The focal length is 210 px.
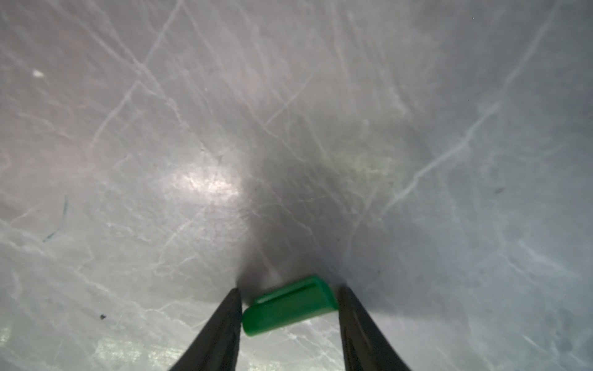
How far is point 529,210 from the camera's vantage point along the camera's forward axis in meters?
0.08

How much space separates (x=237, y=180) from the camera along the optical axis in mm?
80

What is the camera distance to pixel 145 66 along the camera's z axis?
6.8 cm

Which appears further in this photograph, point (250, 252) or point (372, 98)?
point (250, 252)

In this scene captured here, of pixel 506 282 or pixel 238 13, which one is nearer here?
pixel 238 13

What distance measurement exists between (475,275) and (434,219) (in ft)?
0.11

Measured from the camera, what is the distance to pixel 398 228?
84 mm

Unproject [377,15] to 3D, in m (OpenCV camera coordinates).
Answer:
(0.026, -0.046, 0.061)

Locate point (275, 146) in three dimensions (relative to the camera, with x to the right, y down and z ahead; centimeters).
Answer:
(-0.5, -1.2, 7.5)

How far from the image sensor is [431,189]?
0.08m

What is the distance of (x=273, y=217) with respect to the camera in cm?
8.4

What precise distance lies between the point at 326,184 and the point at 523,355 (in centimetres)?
13.5

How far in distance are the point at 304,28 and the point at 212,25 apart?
0.092ft

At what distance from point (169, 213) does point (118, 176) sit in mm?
23

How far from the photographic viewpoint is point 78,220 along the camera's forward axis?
0.289 feet

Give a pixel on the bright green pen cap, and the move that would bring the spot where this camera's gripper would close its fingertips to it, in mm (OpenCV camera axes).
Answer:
[289, 305], offset (-1, 0, -4)

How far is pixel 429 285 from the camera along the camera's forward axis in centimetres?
9.3
